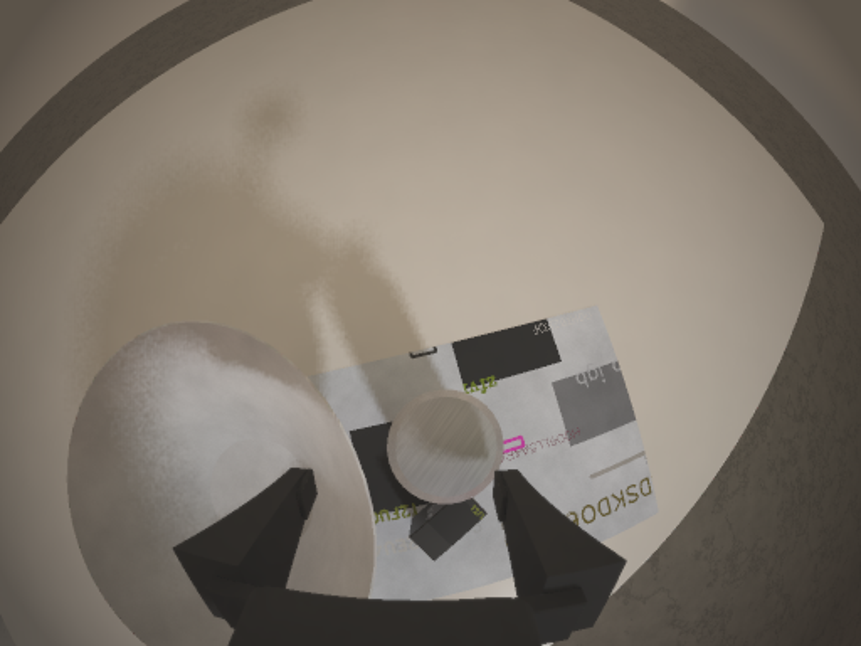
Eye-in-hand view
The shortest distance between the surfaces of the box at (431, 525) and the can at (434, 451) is 0.6 centimetres.
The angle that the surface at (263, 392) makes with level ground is 60 deg.
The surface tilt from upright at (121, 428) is 29 deg.
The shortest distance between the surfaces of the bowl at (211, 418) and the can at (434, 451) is 1.5 centimetres.
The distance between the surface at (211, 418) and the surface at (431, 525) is 18.7 centimetres.
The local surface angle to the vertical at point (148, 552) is 30 deg.
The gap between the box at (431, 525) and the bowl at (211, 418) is 3.9 centimetres.
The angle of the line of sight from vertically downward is 19 deg.
